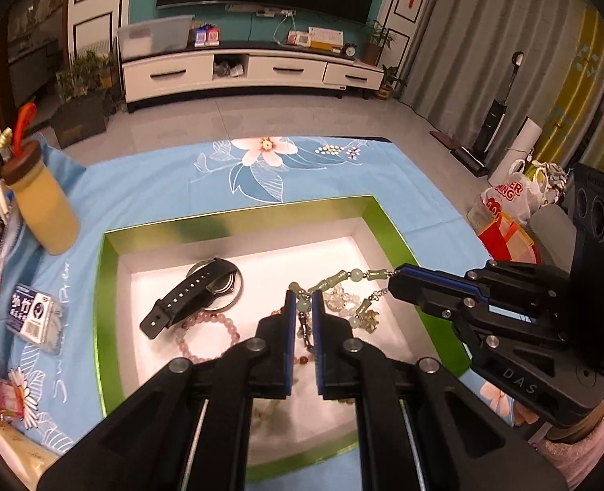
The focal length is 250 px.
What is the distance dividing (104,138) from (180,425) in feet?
5.276

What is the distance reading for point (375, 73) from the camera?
66.13 inches

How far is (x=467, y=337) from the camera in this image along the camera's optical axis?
3.61 inches

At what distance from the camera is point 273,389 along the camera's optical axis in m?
0.069

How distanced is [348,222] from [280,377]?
228 mm

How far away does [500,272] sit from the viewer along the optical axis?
0.403 feet

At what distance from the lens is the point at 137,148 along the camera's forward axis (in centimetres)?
99.7

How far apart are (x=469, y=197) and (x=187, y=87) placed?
6.468 ft

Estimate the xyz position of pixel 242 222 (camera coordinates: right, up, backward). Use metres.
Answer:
(-0.054, 0.021, -0.220)

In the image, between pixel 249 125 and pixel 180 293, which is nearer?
pixel 180 293

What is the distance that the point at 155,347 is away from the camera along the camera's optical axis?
18.5 cm

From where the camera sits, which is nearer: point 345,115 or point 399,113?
point 345,115

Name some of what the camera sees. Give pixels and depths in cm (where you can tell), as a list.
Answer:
- black-strapped watch (194, 295): 18.6 cm
- green-rimmed white box (238, 224): 21.9 cm
- pale green jade bead necklace (356, 274)

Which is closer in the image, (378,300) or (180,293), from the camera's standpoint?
(180,293)

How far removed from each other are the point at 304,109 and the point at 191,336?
5.530ft

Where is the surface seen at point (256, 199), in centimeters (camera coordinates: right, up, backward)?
(-6.0, 6.0, -31.9)

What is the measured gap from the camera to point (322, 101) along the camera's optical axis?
5.589 feet

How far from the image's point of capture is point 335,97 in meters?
1.820
